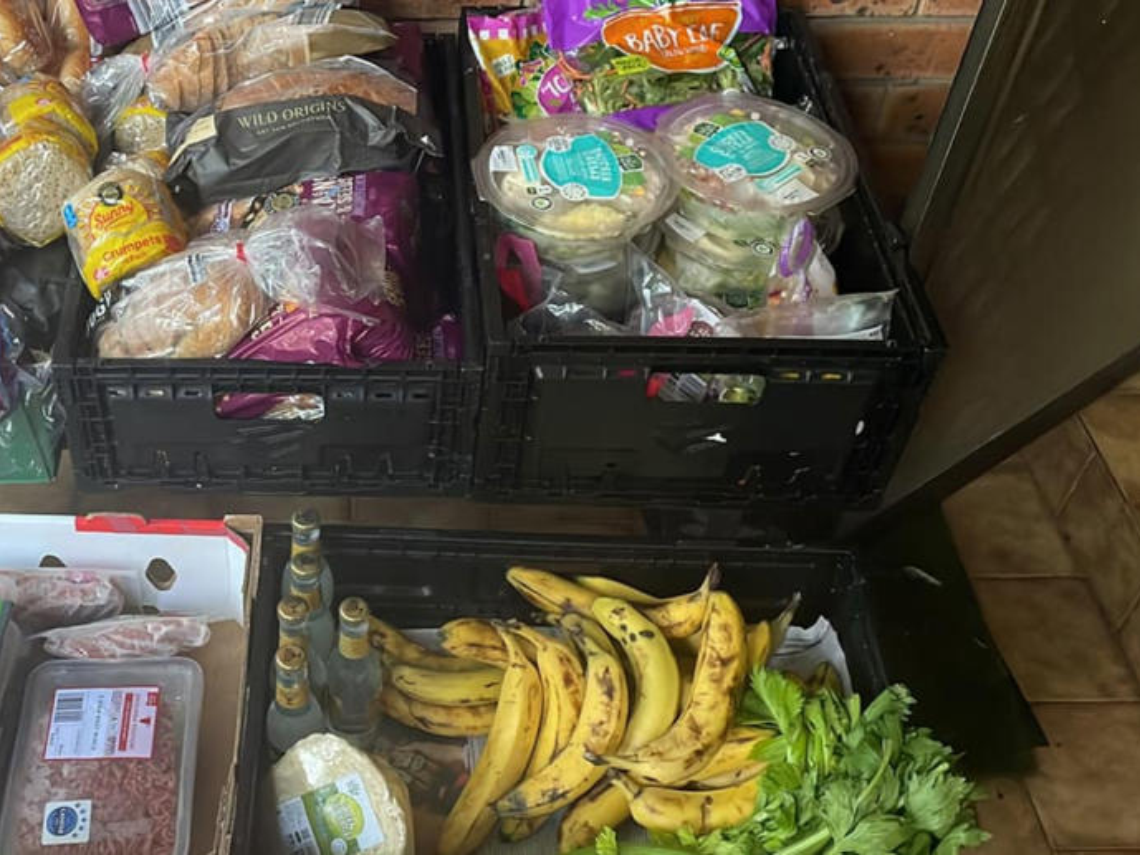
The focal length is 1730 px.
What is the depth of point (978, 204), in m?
1.564
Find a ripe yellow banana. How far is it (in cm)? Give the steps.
Location: (551, 716)
Endpoints: (525, 839), (561, 640)
Apparent size = √((561 − 525)² + (839 − 640)²) = 202 px
Actual size ≈ 15.7 cm
Distance = focal length × actual size / apparent size = 1730 × 15.7 / 202 = 134.5 cm
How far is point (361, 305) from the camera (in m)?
1.363
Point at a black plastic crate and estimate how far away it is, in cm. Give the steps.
Location: (480, 589)
Endpoints: (252, 639), (852, 559)
Apparent size = √((852 − 252)² + (639 − 559)²) = 605 px
Actual size ≈ 50.7 cm
Distance = focal length × actual size / apparent size = 1730 × 50.7 / 605 = 145.0 cm
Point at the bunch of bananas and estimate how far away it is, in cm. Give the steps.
Location: (589, 710)
Endpoints: (384, 710), (765, 733)
Apparent size = √((765 − 384)² + (733 − 710)²) = 382 px
Actual size ≈ 29.6 cm
Distance = focal length × actual size / apparent size = 1730 × 29.6 / 382 = 134.1 cm
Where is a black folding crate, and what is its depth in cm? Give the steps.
Location: (708, 444)
Endpoints: (480, 430), (934, 321)
Apparent size = √((934 − 480)² + (430 − 321)²) = 467 px
Actual size ≈ 37.5 cm
Distance = focal length × actual size / apparent size = 1730 × 37.5 / 467 = 138.9 cm
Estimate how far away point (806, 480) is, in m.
1.434
